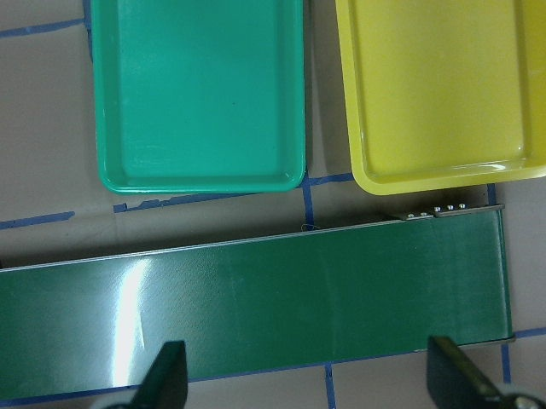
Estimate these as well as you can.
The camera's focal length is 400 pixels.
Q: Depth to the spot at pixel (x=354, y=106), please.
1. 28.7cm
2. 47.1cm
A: 2
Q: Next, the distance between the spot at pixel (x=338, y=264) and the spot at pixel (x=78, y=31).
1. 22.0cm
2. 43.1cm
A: 2
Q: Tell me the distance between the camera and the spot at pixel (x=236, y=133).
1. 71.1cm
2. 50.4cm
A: 2
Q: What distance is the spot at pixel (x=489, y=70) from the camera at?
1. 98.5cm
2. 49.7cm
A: 2
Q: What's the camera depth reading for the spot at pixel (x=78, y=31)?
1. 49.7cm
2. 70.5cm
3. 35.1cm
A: 1
